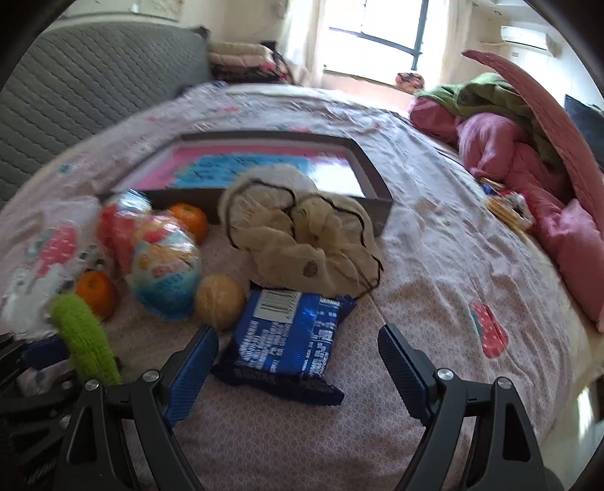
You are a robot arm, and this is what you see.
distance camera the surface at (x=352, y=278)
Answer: Approximately 14.1 cm
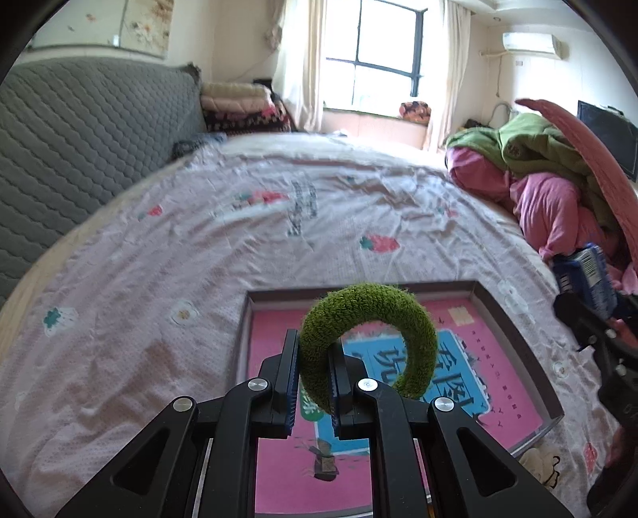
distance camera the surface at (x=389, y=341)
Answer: Approximately 24.5 cm
